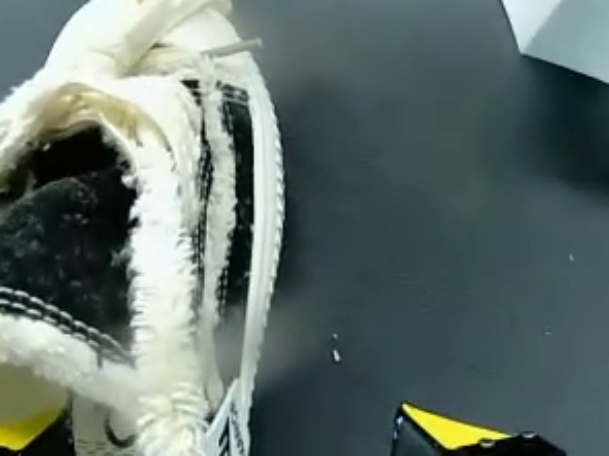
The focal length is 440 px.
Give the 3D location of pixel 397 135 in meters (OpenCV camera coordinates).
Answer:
(0.043, -0.042, 0.193)

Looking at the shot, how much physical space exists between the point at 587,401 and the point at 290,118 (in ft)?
0.653

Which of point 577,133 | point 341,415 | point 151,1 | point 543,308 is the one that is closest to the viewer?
point 151,1

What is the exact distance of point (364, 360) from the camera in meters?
0.166

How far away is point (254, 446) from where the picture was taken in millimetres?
153

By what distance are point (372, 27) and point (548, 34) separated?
10.2cm

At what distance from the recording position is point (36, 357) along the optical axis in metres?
0.064

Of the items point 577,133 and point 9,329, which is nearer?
point 9,329

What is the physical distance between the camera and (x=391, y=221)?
18.2cm

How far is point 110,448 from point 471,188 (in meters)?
0.188

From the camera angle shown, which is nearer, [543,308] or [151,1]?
[151,1]

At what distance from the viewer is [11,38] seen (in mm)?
191

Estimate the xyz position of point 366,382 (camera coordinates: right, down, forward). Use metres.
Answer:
(0.026, 0.060, 0.164)

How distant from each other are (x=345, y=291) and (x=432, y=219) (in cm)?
5.1

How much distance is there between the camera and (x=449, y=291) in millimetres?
177

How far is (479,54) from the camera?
0.700 ft

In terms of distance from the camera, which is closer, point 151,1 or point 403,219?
point 151,1

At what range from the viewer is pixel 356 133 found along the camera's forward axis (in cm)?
19.1

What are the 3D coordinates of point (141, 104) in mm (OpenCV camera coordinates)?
(-37, -30, 94)

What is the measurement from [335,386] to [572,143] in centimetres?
18.2

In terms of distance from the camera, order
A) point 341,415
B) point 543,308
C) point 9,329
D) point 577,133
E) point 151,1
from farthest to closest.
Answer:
point 577,133 → point 543,308 → point 341,415 → point 151,1 → point 9,329

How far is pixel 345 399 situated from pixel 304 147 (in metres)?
0.106

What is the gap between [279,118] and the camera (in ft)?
0.620
